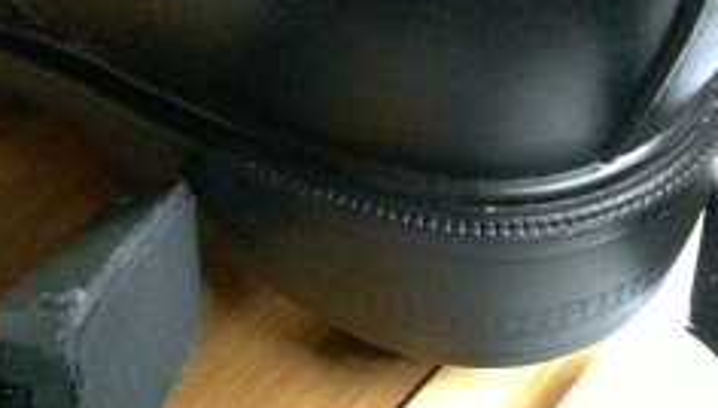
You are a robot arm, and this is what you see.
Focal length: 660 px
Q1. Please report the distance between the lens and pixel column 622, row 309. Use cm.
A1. ~8.5 centimeters.

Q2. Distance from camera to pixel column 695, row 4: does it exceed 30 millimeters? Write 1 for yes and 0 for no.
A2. 1

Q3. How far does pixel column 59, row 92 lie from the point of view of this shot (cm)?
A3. ~9.4 centimeters.

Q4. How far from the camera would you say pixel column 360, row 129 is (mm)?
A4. ~72 millimeters.

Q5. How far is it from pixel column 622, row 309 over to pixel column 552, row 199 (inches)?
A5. ~0.9 inches.

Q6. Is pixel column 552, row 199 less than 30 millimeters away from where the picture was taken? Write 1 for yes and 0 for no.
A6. 0

